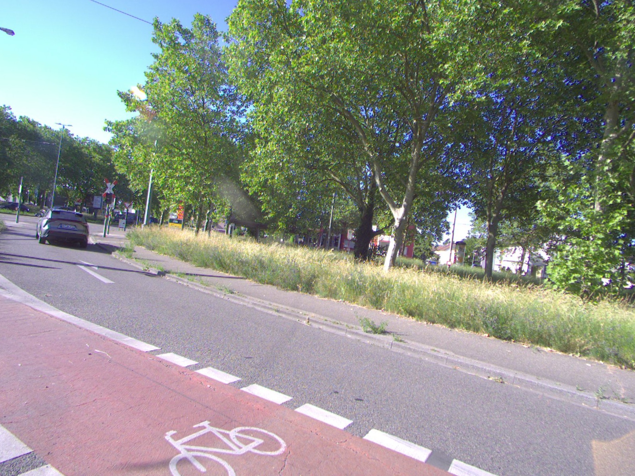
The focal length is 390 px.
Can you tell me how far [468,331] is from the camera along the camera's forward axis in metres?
8.35

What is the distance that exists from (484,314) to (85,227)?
56.6ft

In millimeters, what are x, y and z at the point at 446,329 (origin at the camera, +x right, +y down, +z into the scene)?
(2793, 1898, 8385)

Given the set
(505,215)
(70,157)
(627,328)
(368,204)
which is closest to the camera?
(627,328)

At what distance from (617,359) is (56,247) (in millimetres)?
20161

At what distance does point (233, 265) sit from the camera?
1398 cm

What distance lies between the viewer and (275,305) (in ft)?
30.1

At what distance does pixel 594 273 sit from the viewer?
11.6m

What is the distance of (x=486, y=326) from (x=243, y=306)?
5388 millimetres

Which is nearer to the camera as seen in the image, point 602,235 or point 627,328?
point 627,328

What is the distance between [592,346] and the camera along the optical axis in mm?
7008

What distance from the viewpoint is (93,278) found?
10.4m

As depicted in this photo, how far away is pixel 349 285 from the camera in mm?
10587

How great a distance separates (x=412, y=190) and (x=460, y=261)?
124ft

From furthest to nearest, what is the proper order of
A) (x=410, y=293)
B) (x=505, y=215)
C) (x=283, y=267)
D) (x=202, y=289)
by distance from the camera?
1. (x=505, y=215)
2. (x=283, y=267)
3. (x=202, y=289)
4. (x=410, y=293)

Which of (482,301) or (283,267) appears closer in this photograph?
(482,301)

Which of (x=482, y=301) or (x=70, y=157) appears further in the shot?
(x=70, y=157)

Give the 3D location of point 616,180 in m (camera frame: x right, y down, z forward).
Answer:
(8.51, -1.56, 11.06)

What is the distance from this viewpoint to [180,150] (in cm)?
2362

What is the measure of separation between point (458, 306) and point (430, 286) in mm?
1421

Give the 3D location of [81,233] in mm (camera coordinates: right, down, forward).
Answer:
(-10573, -191, 17758)

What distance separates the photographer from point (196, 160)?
85.7 feet

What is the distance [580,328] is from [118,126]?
2352 centimetres
